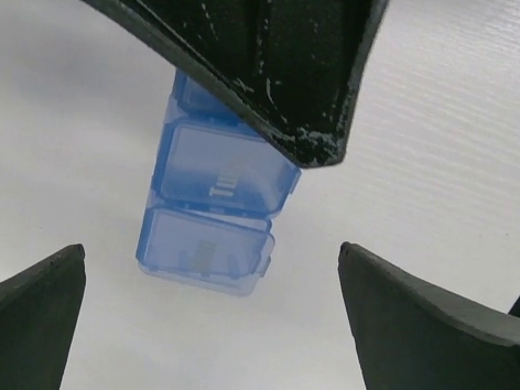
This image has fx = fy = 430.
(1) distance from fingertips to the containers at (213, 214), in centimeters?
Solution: 2.8
